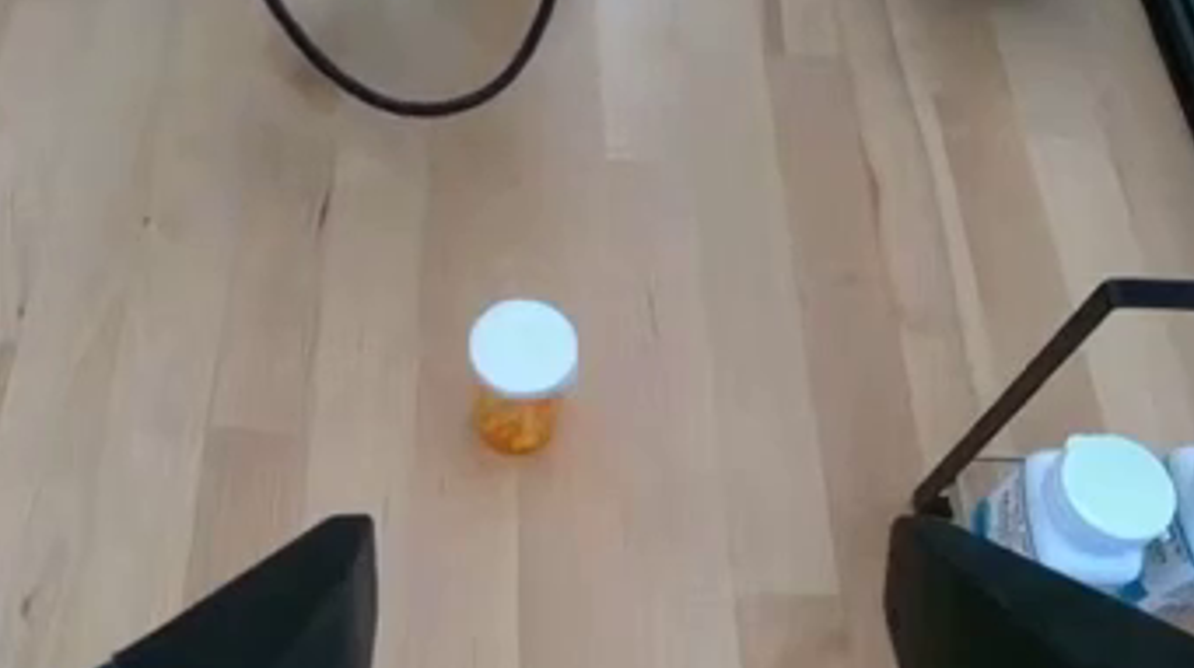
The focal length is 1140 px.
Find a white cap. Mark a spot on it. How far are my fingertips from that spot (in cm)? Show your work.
Where the fingertips would meet: at (626, 555), depth ≈ 10.9 cm
White cap: at (526, 334), depth ≈ 47.5 cm
Ahead = object depth − fingertip depth = 47.5 − 10.9 = 36.6 cm
Right of the fingertips ≈ -0.6 cm
Down from the fingertips ≈ -3.0 cm
Distance = √(ahead² + right² + down²) = √(36.6² + (-0.6)² + (-3.0)²) = 36.7 cm
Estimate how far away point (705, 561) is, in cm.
50.0
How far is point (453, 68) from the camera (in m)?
0.63
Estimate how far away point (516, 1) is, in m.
0.66
